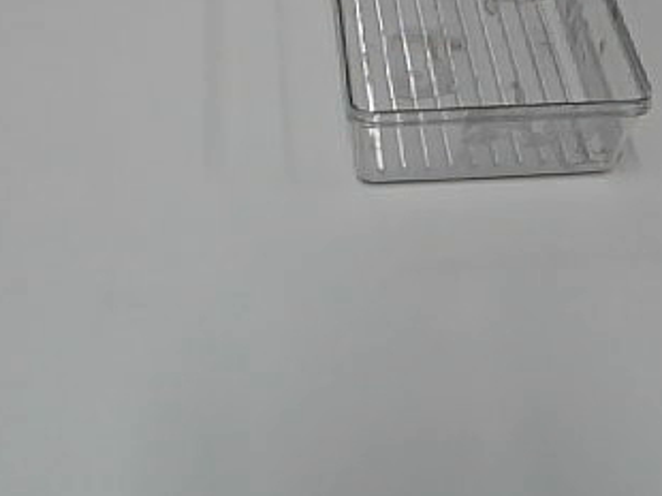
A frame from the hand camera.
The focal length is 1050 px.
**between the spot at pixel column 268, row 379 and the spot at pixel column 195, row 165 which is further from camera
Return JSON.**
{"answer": "spot at pixel column 195, row 165"}

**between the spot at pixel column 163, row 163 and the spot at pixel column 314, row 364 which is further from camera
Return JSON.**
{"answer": "spot at pixel column 163, row 163"}

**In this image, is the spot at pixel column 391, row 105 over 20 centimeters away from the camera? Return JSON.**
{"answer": true}

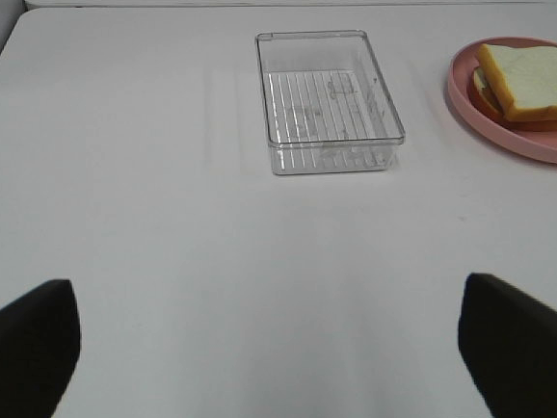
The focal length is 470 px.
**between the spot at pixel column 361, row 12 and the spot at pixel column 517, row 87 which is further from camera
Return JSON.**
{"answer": "spot at pixel column 361, row 12"}

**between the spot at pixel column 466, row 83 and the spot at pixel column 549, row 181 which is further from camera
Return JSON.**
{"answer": "spot at pixel column 466, row 83"}

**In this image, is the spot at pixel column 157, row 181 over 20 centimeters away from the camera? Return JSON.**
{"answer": true}

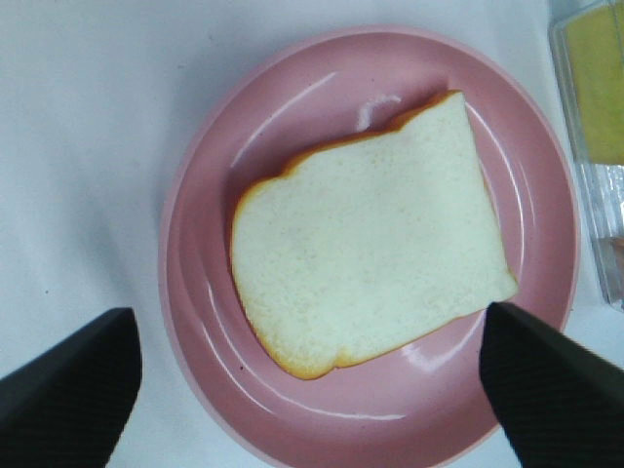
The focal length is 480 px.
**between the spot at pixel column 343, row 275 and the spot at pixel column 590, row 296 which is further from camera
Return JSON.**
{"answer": "spot at pixel column 590, row 296"}

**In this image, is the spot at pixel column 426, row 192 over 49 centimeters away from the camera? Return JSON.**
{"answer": false}

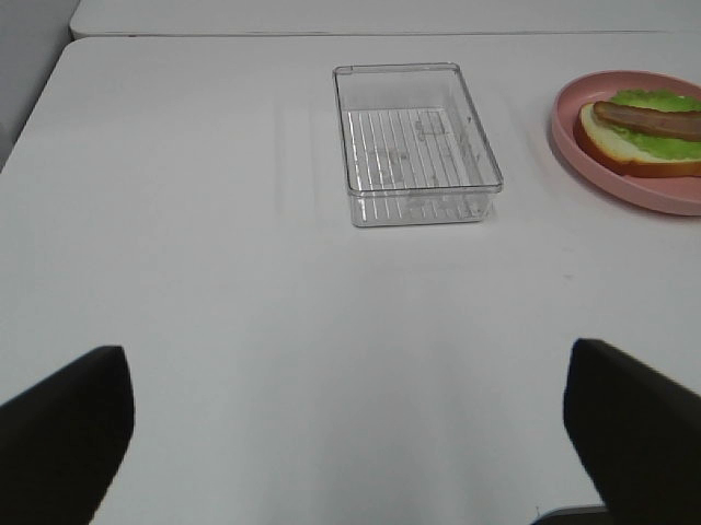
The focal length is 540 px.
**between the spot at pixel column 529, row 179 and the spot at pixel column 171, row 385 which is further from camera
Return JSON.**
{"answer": "spot at pixel column 529, row 179"}

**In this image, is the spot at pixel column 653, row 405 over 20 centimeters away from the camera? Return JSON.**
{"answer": false}

